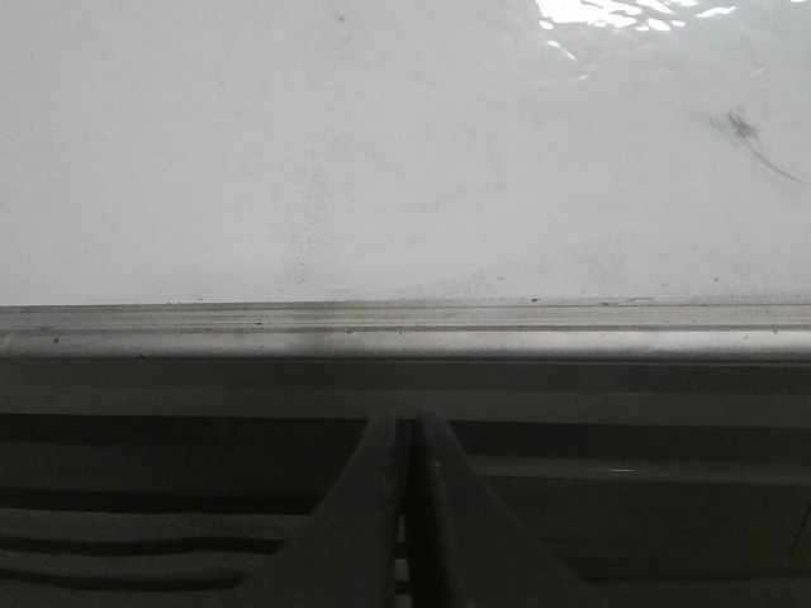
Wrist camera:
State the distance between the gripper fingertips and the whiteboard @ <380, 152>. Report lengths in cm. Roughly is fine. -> 13 cm.
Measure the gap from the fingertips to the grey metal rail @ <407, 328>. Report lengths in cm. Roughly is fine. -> I'd put it at 10 cm.
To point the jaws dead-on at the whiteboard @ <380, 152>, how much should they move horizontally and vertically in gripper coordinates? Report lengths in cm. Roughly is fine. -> Move 1 cm to the left and 4 cm up.
